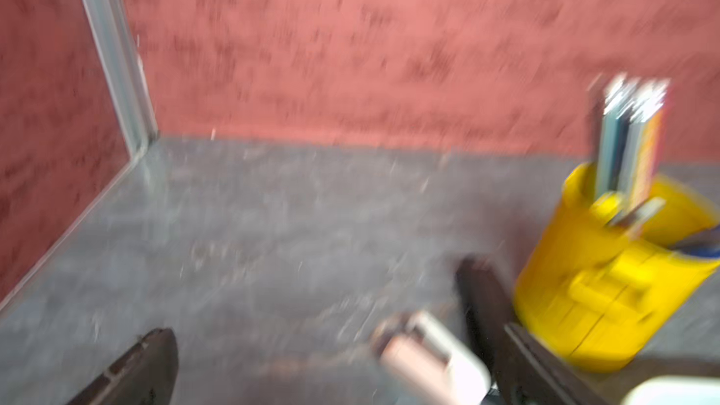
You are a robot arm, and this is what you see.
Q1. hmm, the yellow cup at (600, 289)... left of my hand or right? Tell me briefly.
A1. Measured against the claw, the yellow cup lies right.

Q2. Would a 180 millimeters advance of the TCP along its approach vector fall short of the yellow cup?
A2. no

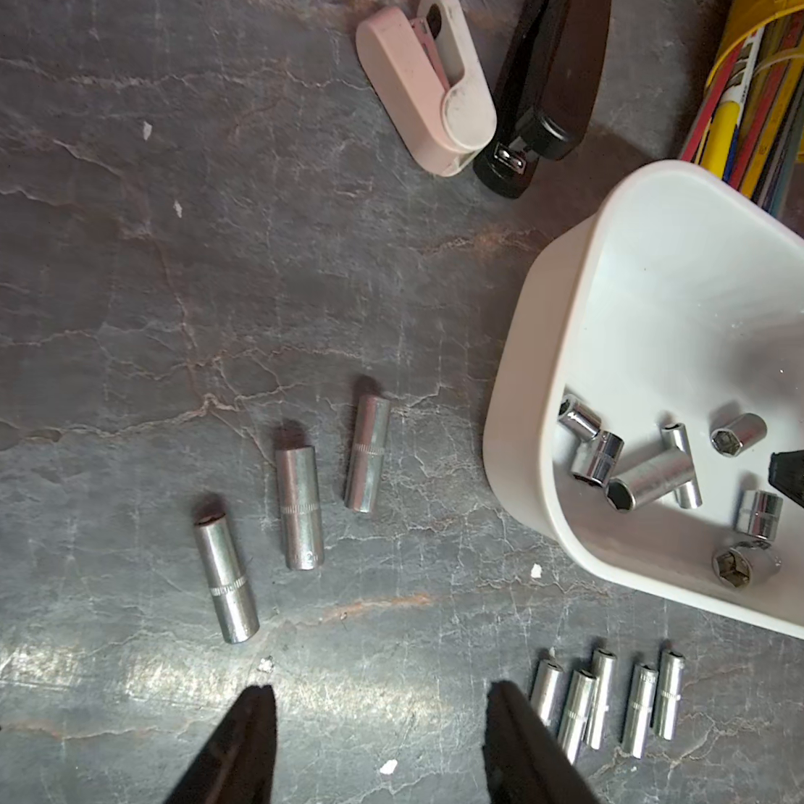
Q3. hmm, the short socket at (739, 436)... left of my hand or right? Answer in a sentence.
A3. Measured against the claw, the short socket at (739, 436) lies right.

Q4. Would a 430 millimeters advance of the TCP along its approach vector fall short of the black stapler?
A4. no

